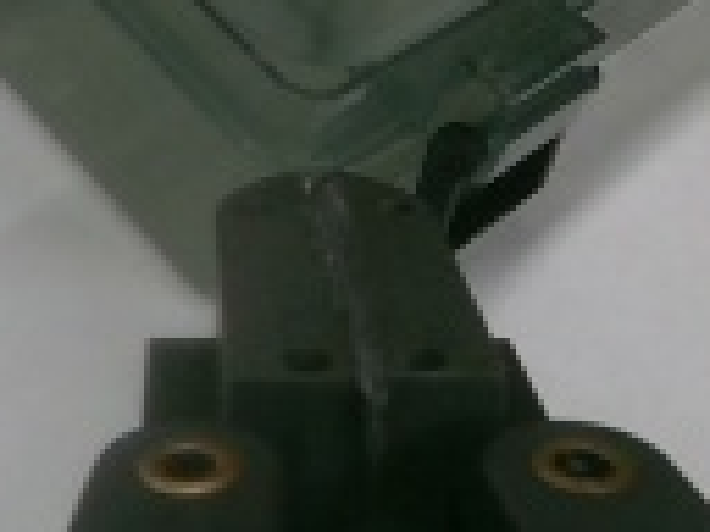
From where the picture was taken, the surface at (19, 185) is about 15 centimetres away.
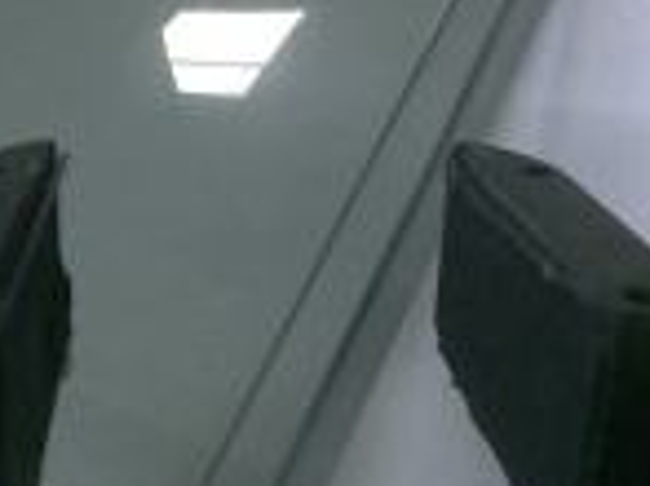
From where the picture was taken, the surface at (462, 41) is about 15 centimetres away.
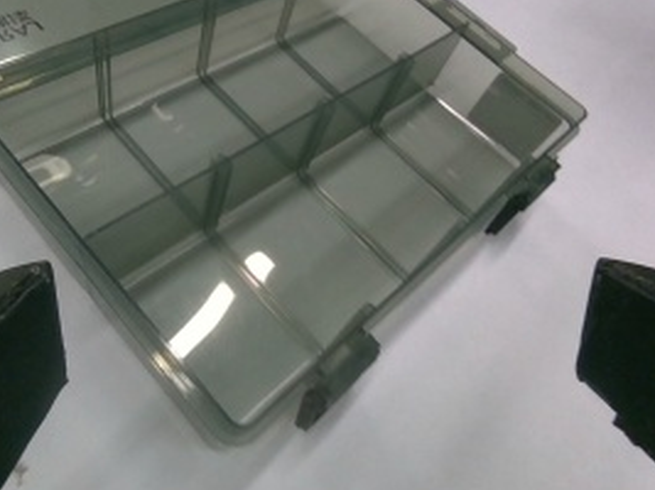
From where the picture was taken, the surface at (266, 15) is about 24 centimetres away.
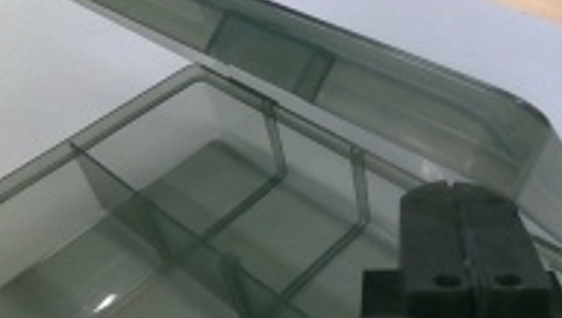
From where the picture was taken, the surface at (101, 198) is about 28 centimetres away.
